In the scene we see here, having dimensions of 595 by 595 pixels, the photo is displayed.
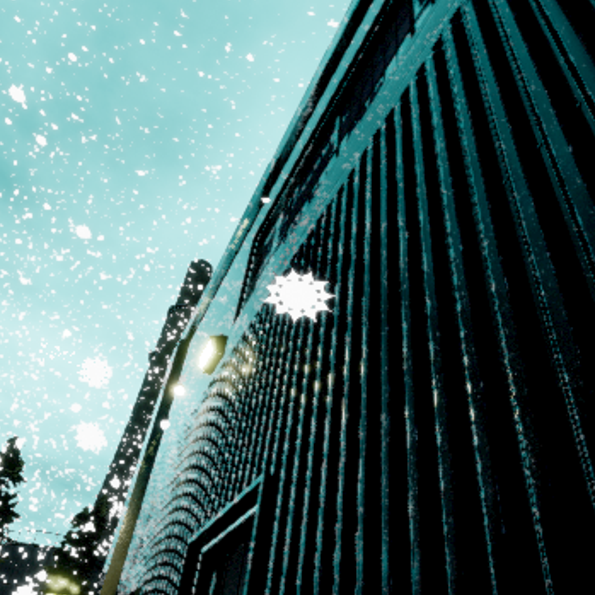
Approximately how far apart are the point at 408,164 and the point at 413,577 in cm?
194

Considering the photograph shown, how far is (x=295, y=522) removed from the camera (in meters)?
2.62

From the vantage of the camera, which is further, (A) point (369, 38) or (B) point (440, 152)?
(A) point (369, 38)

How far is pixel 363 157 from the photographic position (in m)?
3.72

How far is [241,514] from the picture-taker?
3541 millimetres

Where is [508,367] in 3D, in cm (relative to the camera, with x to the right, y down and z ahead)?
(57, 19, 165)

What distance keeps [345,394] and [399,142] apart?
4.83ft

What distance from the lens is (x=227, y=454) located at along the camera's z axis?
427cm

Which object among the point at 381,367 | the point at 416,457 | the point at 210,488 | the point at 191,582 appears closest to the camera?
the point at 416,457

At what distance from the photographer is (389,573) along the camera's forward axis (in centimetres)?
182

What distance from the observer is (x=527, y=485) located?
1443 millimetres

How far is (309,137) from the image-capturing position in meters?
6.00

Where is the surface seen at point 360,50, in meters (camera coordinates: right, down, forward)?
(0.57, -2.37, 5.25)

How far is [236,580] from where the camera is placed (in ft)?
11.6

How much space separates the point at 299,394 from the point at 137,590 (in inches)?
149

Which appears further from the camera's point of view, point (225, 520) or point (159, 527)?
point (159, 527)

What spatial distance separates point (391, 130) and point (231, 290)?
4354 millimetres

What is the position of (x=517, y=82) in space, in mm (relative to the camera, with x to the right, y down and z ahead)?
(806, -815, 2175)

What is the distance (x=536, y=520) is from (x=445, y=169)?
5.02ft

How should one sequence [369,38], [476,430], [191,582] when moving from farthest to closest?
[369,38] → [191,582] → [476,430]

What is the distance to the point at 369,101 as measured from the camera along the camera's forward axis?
4.74m

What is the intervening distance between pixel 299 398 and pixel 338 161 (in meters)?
2.04

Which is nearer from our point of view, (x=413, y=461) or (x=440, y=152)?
(x=413, y=461)
